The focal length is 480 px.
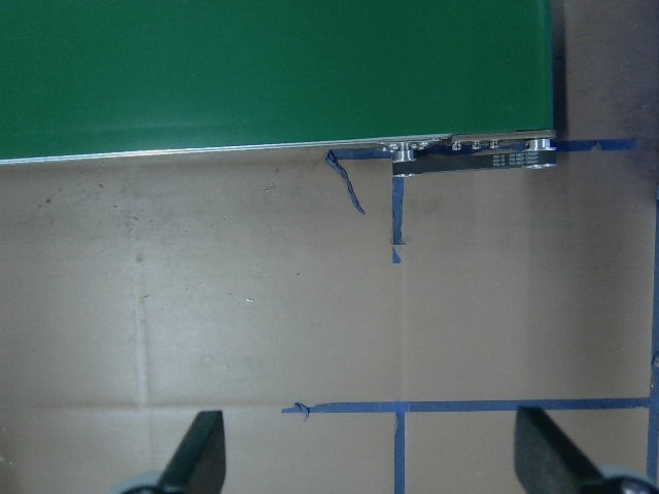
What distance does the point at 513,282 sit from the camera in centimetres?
44.4

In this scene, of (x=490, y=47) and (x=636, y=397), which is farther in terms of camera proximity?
(x=636, y=397)

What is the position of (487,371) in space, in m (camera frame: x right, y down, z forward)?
(0.144, 0.121, 0.452)

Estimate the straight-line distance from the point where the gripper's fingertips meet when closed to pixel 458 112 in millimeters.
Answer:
271

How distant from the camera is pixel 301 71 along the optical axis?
14.44 inches

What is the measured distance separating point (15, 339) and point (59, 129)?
226mm

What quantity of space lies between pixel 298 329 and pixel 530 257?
8.98 inches

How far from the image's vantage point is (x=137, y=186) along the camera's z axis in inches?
17.65

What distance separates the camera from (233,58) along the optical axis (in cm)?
36.9

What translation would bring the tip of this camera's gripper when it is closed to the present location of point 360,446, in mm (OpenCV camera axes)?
(14, 137, 303)

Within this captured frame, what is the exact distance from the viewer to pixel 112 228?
45.3cm

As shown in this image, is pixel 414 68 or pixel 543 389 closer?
pixel 414 68

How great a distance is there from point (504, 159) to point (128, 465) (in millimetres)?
455

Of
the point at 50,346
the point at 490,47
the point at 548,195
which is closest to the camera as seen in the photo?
the point at 490,47

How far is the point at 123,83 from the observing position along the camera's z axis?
1.225ft

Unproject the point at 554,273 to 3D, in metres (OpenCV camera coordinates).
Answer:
(0.203, 0.027, 0.442)

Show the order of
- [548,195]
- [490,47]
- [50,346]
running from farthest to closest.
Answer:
1. [50,346]
2. [548,195]
3. [490,47]

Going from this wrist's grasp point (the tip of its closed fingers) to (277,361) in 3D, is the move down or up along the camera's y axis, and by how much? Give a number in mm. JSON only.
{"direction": "down", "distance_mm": 54}

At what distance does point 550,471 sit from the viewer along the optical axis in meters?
0.12

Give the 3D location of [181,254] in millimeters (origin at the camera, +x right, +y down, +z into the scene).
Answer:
(-146, 10, 453)

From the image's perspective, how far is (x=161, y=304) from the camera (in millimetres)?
458

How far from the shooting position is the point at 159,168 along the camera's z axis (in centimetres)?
44.6

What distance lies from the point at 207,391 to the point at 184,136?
246 millimetres

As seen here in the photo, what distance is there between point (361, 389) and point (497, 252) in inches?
7.19

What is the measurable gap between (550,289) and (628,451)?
0.578 feet

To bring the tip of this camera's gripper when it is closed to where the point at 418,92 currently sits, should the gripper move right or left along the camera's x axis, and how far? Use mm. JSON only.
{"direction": "right", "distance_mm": 52}
